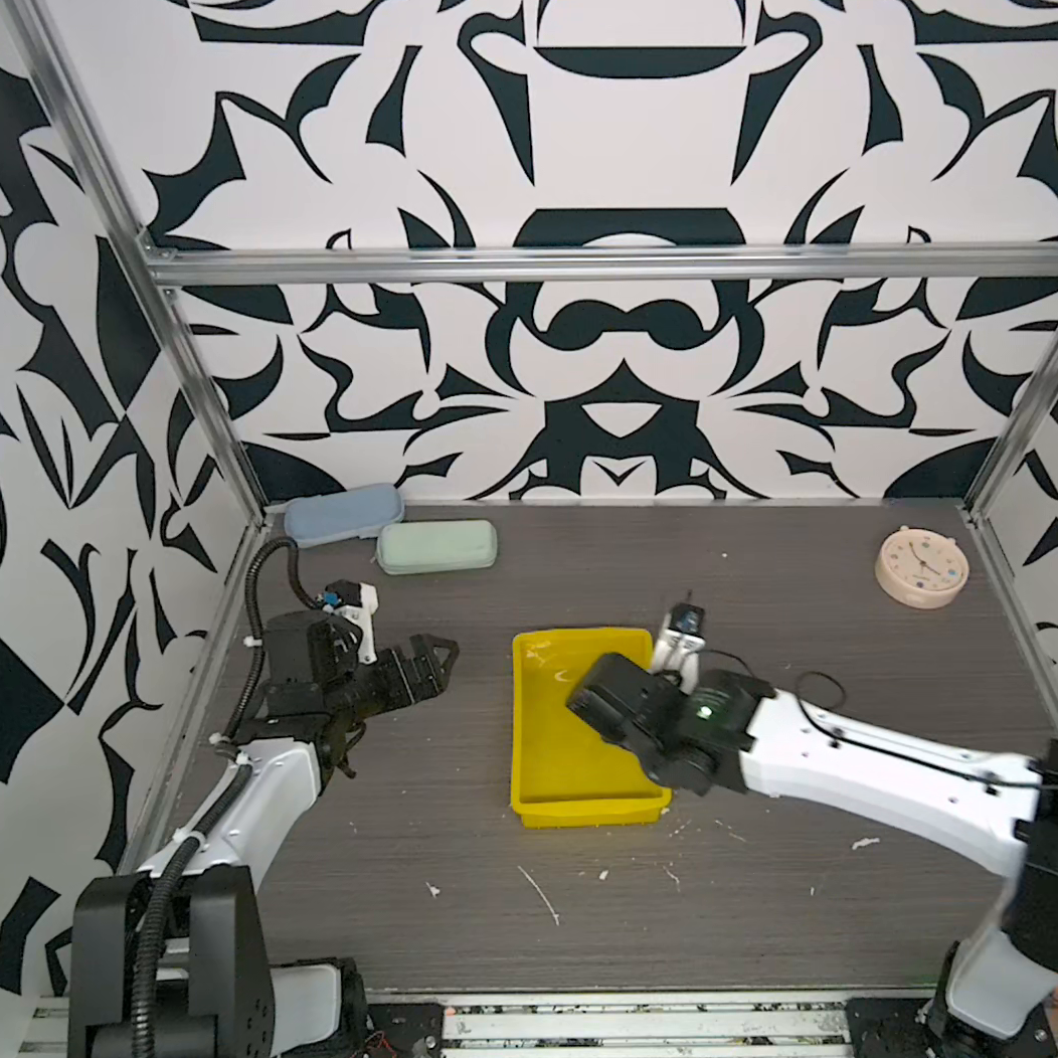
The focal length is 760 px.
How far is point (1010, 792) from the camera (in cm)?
46.1
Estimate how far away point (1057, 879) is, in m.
0.417
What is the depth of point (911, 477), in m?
1.238
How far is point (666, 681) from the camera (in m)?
0.620
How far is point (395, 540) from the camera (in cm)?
114.8
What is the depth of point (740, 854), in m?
0.884
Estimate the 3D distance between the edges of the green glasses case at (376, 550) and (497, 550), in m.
0.182
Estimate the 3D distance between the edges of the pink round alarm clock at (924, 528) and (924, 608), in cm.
13.4
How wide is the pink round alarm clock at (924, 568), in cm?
14.0
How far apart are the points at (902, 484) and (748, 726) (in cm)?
85.2
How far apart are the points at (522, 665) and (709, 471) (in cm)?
48.2
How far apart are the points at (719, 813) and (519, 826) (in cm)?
23.8
